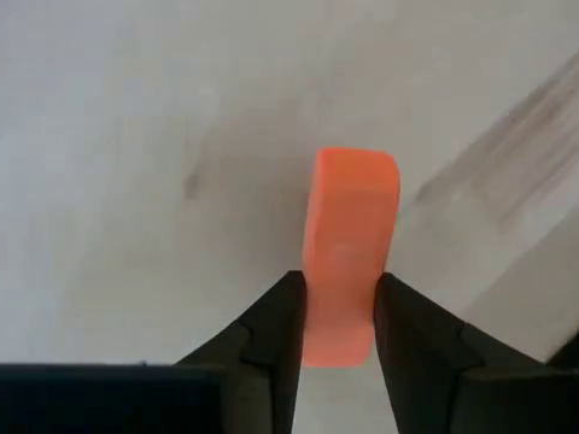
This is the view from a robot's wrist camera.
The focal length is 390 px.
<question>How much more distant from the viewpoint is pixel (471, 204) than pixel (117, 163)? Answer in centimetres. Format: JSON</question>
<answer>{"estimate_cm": 2.4}</answer>
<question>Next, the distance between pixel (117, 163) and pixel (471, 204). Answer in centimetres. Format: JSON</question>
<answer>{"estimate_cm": 11.8}</answer>
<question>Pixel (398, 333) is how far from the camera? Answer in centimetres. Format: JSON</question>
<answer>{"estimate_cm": 8.0}</answer>
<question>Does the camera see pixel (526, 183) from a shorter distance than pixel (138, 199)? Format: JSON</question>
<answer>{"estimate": false}</answer>
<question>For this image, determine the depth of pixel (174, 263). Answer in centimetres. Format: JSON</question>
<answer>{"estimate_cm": 12.2}</answer>
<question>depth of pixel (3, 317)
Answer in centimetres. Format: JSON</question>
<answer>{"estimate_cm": 11.5}</answer>
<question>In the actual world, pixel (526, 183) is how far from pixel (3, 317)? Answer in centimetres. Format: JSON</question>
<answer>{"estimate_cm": 17.9}</answer>
